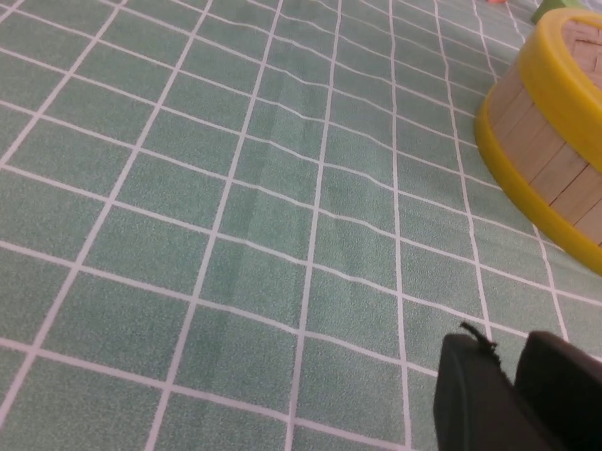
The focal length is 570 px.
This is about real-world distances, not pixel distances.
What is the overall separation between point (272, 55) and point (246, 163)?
11.8cm

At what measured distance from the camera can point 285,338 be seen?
0.768ft

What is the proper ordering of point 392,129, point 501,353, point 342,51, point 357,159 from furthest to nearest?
point 342,51
point 392,129
point 357,159
point 501,353

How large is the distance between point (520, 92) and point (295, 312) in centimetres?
22.1

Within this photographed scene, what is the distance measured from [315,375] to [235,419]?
0.129 feet

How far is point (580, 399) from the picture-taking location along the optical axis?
3.68 inches

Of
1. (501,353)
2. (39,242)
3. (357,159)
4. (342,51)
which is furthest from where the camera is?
(342,51)

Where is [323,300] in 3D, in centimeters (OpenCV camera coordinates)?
(1.0, 3.4, 25.6)

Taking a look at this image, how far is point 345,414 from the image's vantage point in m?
0.221

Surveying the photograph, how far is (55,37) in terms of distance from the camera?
1.021 ft

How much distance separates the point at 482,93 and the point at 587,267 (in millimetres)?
174

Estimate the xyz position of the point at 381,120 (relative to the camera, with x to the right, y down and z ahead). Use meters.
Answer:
(0.053, -0.069, 0.378)

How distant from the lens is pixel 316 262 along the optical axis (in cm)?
27.0

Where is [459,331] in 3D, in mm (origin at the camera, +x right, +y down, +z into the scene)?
(76, 51, 274)

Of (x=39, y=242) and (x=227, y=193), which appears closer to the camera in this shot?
(x=39, y=242)

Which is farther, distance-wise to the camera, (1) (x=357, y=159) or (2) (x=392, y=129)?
(2) (x=392, y=129)

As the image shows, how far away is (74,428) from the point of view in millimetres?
180

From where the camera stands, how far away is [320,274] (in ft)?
0.870

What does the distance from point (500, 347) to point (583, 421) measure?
0.639 ft

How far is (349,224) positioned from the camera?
0.297 metres

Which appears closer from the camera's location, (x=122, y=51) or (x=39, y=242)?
(x=39, y=242)

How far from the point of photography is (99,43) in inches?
12.72

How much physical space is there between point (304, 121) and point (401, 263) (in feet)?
0.360
